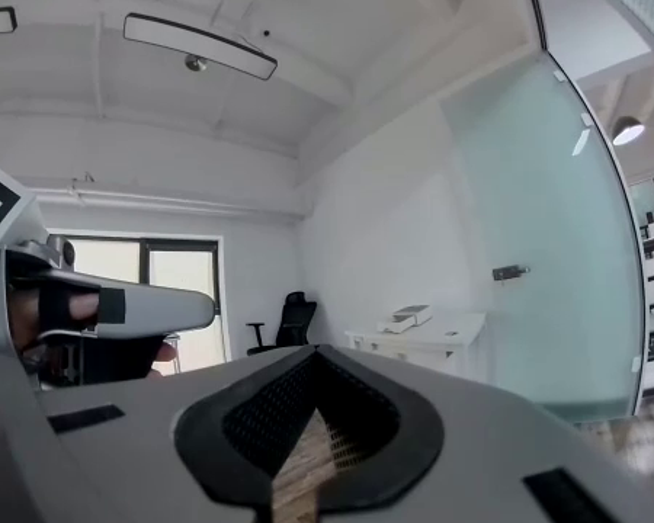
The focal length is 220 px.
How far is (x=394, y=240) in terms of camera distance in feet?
6.106

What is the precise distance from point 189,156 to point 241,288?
5.591 feet

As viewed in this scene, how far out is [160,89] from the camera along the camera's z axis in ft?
5.274

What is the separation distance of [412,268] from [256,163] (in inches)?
93.08

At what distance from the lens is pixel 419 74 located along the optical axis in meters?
1.614

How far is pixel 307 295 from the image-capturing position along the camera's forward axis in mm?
2880

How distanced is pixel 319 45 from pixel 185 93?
5.182 feet

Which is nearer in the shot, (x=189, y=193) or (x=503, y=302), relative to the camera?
(x=503, y=302)

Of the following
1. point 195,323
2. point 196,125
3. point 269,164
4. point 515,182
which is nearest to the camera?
point 195,323

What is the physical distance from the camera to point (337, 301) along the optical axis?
7.978 feet

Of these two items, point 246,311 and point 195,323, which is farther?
point 246,311

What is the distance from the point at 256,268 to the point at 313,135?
1990 mm

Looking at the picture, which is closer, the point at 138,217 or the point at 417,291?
the point at 417,291

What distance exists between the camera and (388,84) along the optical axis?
1867mm

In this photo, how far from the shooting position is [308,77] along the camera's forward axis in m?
1.858

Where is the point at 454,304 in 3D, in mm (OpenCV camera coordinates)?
(931, 327, 1494)

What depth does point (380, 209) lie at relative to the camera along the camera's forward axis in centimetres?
196.1

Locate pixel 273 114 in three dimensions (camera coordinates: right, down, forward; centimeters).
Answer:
(-68.1, -189.4, 241.1)

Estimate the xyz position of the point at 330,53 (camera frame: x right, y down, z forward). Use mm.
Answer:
(58, -2217, 1751)

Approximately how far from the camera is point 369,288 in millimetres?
2092

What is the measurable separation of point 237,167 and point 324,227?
1.373 meters

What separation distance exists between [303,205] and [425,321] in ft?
6.735

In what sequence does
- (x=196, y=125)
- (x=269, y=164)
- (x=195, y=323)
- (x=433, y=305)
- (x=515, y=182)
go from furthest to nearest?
(x=269, y=164) → (x=196, y=125) → (x=433, y=305) → (x=515, y=182) → (x=195, y=323)
